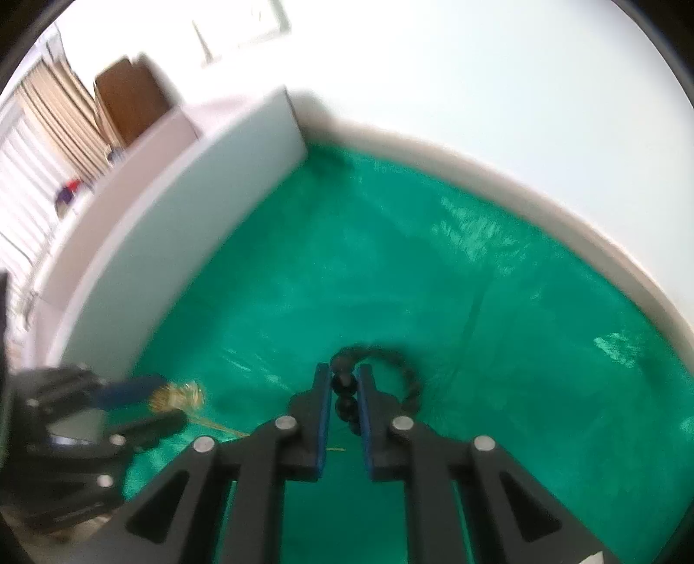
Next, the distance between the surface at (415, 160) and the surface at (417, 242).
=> 8.1 centimetres
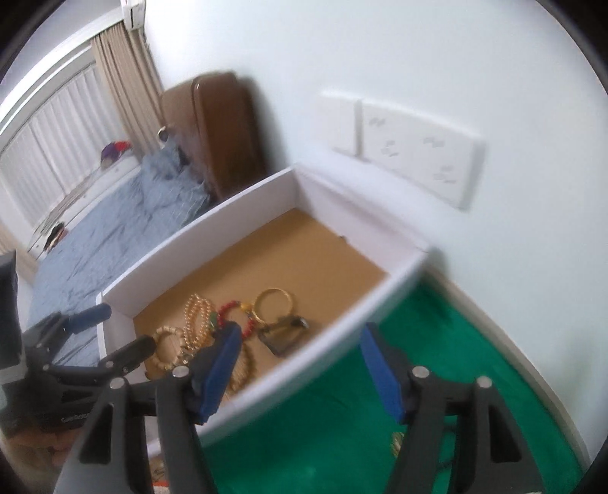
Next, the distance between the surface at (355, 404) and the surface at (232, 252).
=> 35.7 centimetres
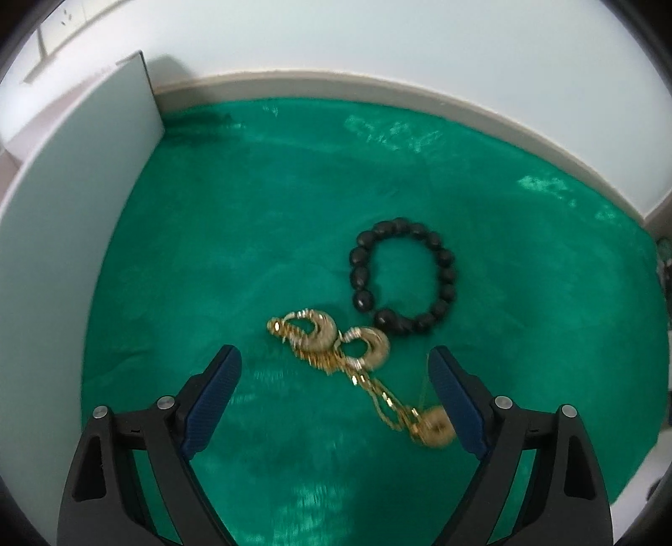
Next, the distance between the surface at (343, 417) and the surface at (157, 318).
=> 11.9 centimetres
